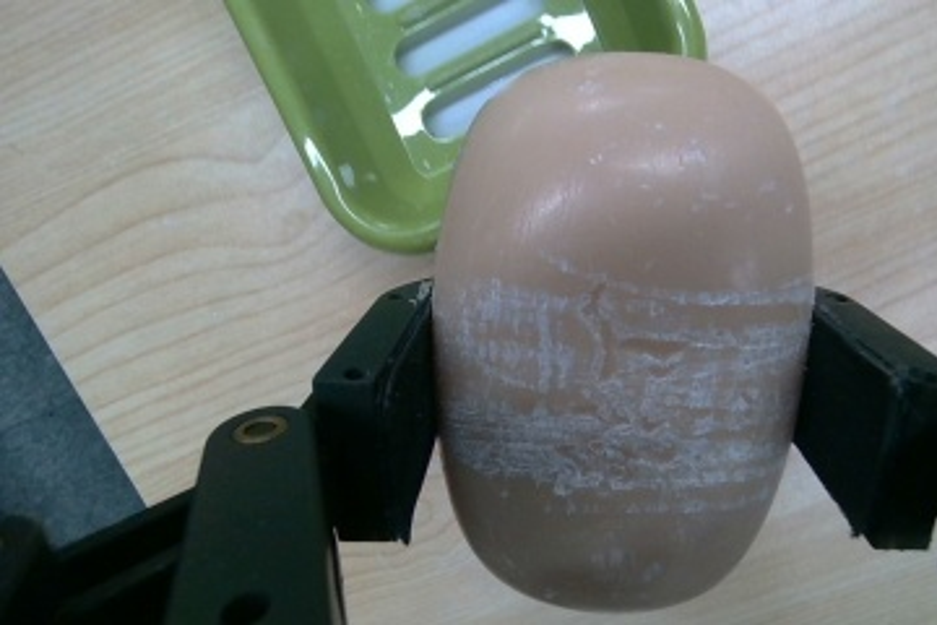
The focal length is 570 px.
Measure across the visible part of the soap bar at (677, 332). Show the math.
Physical span ≈ 4.9 cm
Endpoints: (435, 332), (808, 332)
Span in pixels = 808 − 435 = 373 px
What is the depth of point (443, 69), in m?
0.15
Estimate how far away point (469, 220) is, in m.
0.07
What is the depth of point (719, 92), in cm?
6.7
